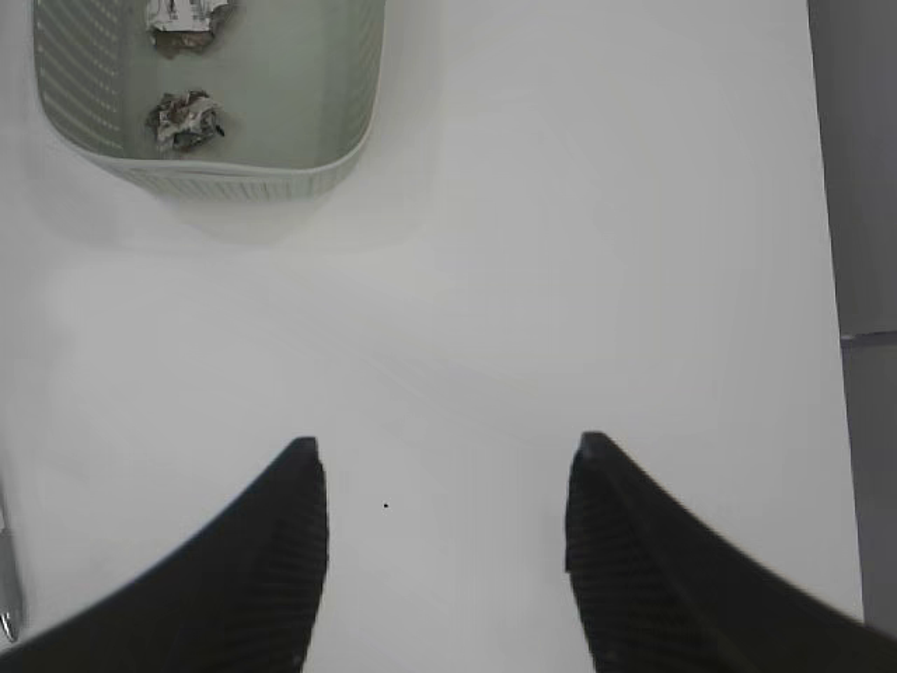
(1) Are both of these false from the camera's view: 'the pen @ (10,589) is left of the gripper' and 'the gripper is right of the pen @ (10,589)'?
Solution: no
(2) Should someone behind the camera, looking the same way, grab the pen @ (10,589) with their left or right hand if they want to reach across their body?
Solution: right
